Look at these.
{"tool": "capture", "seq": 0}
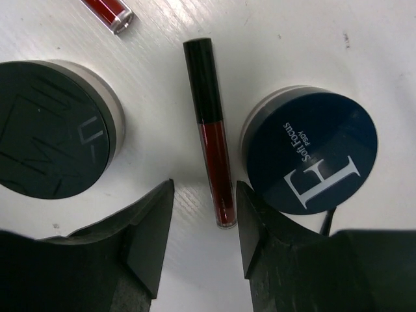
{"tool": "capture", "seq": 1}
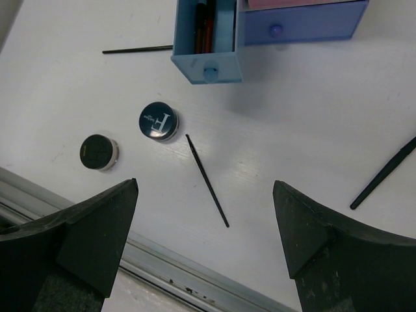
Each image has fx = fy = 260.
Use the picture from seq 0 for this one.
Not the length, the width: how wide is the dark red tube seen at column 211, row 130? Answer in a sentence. The real-world width of the dark red tube seen at column 211, row 130 is close to 0.5 inches.
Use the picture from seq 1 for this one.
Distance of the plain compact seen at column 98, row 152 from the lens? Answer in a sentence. The plain compact seen at column 98, row 152 has a depth from the camera of 17.2 inches.
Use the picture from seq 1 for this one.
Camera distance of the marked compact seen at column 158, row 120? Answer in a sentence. The distance between the lens and the marked compact seen at column 158, row 120 is 16.5 inches.
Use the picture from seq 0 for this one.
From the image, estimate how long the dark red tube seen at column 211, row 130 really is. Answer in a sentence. The estimated length of the dark red tube seen at column 211, row 130 is 4.1 inches.
